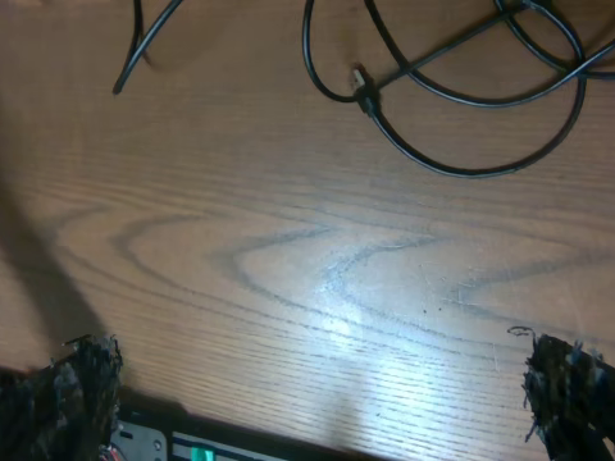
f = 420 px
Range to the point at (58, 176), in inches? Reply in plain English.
Seen from the camera, the point at (58, 176) lies at a depth of 15.9 in.
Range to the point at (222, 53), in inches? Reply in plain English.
Seen from the camera, the point at (222, 53) lies at a depth of 13.2 in.
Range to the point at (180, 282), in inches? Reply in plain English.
Seen from the camera, the point at (180, 282) lies at a depth of 15.2 in.
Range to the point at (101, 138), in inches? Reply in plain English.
Seen from the camera, the point at (101, 138) lies at a depth of 15.1 in.
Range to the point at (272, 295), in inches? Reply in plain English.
Seen from the camera, the point at (272, 295) lies at a depth of 14.2 in.
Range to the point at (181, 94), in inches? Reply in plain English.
Seen from the camera, the point at (181, 94) lies at a depth of 13.8 in.
